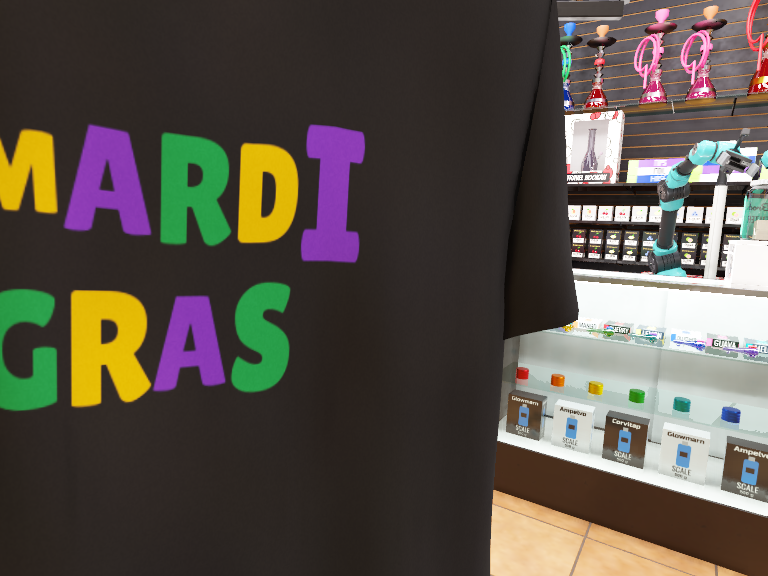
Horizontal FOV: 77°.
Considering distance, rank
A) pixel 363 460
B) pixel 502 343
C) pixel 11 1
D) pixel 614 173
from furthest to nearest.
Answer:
1. pixel 614 173
2. pixel 502 343
3. pixel 363 460
4. pixel 11 1

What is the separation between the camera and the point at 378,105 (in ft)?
0.813

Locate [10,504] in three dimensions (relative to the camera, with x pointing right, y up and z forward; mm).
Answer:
(-150, -87, 194)

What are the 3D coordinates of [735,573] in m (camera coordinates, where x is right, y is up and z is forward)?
(1.188, -0.965, 1.627)

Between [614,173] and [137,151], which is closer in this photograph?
[137,151]

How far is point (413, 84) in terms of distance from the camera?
255 mm

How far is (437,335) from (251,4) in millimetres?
188

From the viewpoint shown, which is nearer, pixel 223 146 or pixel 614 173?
pixel 223 146

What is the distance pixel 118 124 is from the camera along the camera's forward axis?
196 millimetres

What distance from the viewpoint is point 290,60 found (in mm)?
227

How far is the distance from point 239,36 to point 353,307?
137 millimetres

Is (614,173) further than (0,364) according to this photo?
Yes

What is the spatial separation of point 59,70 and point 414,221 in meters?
0.168

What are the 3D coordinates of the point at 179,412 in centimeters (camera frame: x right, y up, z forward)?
(-9.4, -5.7, 22.1)

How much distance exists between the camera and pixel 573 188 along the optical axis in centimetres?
319.3

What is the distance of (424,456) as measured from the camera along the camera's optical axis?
0.283 meters

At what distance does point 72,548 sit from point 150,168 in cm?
16.4

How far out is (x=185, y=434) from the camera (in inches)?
8.81

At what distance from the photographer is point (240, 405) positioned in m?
0.237

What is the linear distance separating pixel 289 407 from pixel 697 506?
1959mm

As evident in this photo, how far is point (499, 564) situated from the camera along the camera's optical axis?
1616mm

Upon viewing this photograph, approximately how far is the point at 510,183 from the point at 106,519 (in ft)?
0.889

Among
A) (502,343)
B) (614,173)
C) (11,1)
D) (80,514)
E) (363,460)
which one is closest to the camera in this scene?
(11,1)
